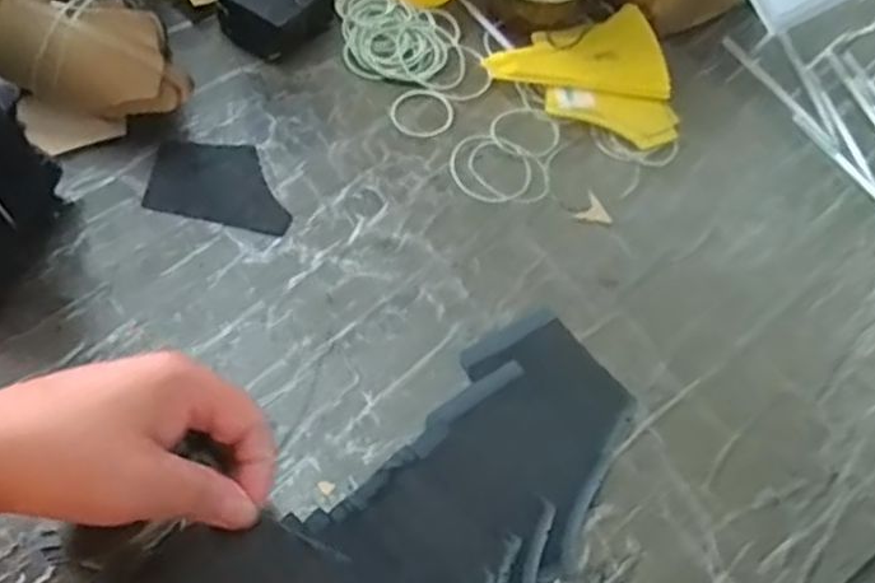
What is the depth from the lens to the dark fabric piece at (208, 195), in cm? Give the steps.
Edge pixels: (145, 188), (292, 219)
Real size across the line of sight: about 9.4 cm
Size in the image = sqrt((292 - 145)^2 + (219 - 188)^2) = 150 px
Focal length: about 830 px
Distance = focal length * real size / size in the image = 830 * 9.4 / 150 = 52.0 cm
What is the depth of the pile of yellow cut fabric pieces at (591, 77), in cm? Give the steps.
Edge pixels: (490, 77), (650, 26)
Real size across the line of sight: about 11.6 cm
Size in the image = sqrt((650 - 490)^2 + (77 - 26)^2) = 168 px
Distance = focal length * real size / size in the image = 830 * 11.6 / 168 = 57.3 cm
